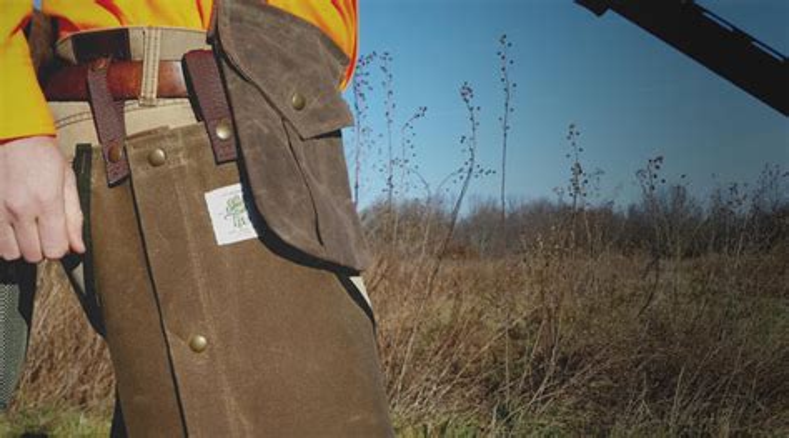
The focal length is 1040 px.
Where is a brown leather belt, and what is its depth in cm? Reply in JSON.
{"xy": [115, 80], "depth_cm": 108.4}
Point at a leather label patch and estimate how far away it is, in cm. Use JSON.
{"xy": [230, 215], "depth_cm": 104.8}
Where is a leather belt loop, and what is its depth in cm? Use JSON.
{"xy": [107, 122], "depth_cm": 106.9}
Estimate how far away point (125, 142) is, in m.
1.057
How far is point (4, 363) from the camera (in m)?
1.193
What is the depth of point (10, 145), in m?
1.034
